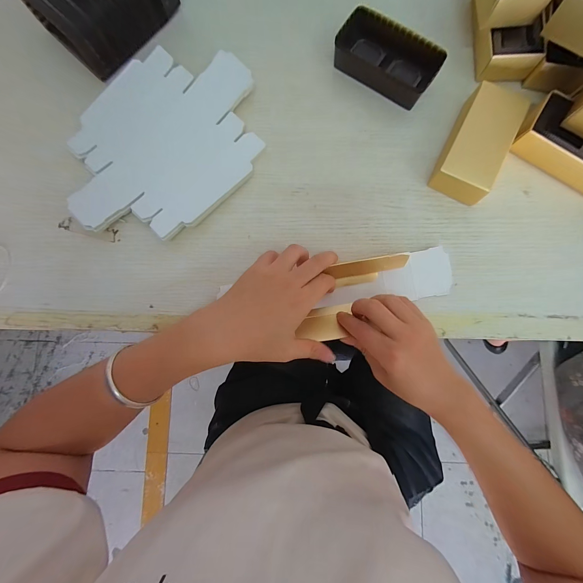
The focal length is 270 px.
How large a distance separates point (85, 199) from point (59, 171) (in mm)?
76

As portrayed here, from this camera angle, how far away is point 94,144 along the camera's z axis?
1.001 feet

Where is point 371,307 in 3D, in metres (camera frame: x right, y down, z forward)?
(0.072, 0.014, 0.239)

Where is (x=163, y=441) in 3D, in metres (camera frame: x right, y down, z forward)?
(-0.468, 0.549, 0.972)

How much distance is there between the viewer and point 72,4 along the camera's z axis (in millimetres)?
268

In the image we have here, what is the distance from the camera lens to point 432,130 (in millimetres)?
309

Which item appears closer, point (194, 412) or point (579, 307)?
point (579, 307)

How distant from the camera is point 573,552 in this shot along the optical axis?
0.749 feet

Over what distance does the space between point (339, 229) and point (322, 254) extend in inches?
2.34

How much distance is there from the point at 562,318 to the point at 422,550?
0.869 feet

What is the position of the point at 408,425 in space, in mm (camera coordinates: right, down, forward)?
(202, 232, 459)

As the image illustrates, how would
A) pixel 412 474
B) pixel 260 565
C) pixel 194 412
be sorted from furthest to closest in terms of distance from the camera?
pixel 194 412
pixel 412 474
pixel 260 565

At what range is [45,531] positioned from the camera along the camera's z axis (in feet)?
0.540

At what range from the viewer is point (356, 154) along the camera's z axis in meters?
0.307

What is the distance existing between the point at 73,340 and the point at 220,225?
107.1cm

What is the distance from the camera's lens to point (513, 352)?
35.61 inches

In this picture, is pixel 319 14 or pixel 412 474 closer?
pixel 319 14

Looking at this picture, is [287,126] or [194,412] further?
[194,412]

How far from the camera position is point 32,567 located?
0.491ft

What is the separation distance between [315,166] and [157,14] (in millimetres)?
259

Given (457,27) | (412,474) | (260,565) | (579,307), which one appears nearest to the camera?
(260,565)

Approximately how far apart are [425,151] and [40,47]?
49.2 cm

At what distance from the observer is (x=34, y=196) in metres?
0.310
